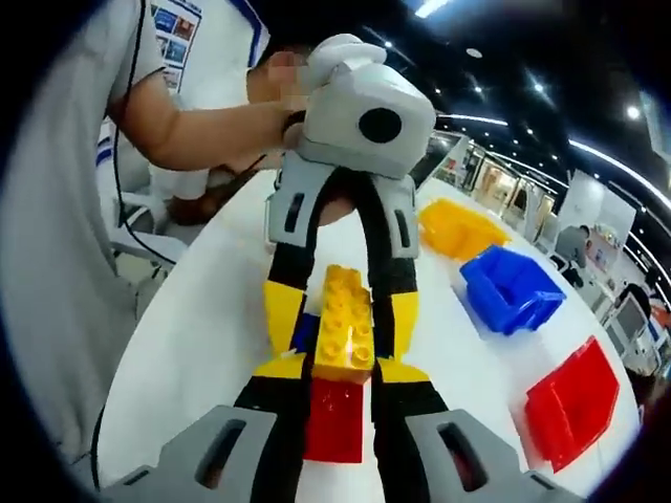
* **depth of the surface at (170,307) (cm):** 15.0
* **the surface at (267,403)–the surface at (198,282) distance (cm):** 17.3
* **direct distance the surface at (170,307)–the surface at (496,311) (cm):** 35.3
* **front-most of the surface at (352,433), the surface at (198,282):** surface at (352,433)
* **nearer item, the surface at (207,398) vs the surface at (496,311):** surface at (207,398)
